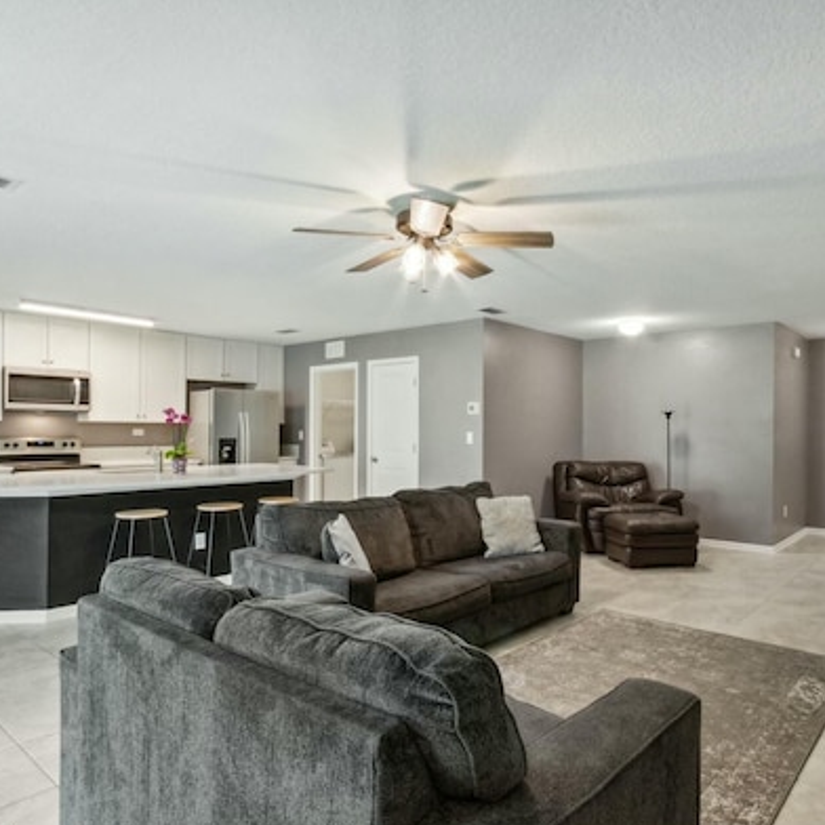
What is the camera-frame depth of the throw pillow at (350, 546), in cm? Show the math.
Edges: (337, 514), (370, 573)
Real size across the view ≈ 35.3 cm
Size in pixels = sqrt((370 - 337)^2 + (573 - 514)^2) = 68 px
Focal length ≈ 620 px
Distance = focal length * real size / size in pixels = 620 * 35.3 / 68 = 321.9 cm
